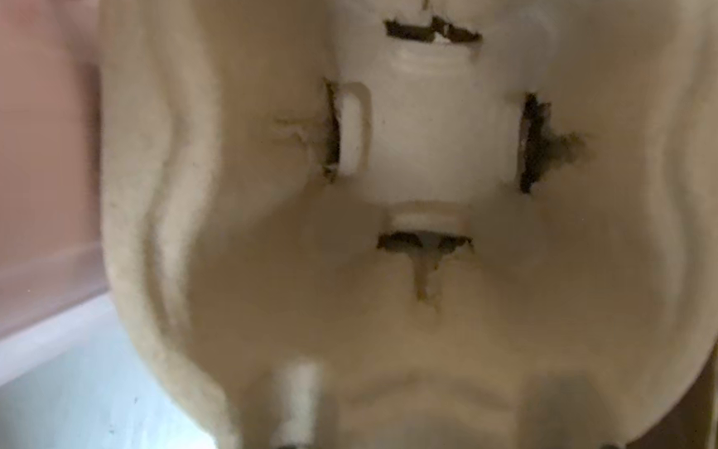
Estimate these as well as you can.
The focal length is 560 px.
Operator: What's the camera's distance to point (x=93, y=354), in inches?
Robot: approximately 6.9 inches
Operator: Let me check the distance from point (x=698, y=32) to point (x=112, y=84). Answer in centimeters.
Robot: approximately 8.6 centimeters
